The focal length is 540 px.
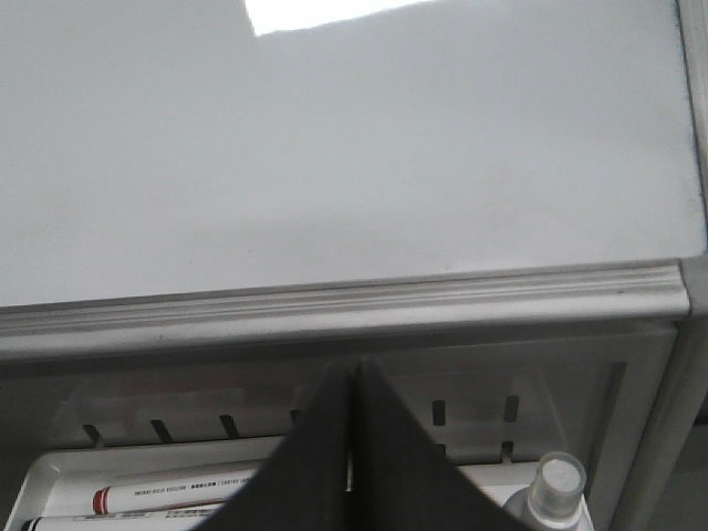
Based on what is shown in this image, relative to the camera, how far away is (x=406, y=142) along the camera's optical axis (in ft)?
0.65

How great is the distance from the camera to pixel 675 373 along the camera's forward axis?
0.23 m

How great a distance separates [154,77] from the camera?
0.20 m

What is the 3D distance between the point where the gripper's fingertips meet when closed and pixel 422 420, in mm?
212

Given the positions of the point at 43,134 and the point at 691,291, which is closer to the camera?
the point at 691,291

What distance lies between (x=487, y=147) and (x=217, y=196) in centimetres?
10.1

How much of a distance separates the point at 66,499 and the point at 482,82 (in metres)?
0.32

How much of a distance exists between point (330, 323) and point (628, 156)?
12.2 centimetres

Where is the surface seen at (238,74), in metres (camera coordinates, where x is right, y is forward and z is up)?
(-0.045, 0.203, 0.067)

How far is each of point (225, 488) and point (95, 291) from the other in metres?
0.16

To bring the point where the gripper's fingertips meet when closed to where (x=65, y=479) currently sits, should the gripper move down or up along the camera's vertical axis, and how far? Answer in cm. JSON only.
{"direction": "down", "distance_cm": 10.3}

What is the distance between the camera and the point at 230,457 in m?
0.32

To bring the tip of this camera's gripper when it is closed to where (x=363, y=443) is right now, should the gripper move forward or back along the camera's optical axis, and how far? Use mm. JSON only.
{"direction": "back", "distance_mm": 30}

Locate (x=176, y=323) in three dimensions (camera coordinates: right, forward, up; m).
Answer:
(-0.065, 0.196, -0.025)

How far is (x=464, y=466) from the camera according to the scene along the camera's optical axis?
1.103ft

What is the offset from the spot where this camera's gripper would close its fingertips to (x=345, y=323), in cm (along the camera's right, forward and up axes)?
(-0.5, 7.4, 0.7)

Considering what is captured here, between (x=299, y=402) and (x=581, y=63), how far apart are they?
0.22 m

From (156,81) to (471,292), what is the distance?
0.14m

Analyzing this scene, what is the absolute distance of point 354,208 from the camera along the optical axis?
0.20 meters

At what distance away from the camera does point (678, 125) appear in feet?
0.64

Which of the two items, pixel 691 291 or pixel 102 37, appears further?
pixel 102 37

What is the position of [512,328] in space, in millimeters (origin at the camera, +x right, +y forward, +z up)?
(54, 191, -26)

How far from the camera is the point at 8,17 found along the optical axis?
21.1cm

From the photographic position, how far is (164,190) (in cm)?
20.2
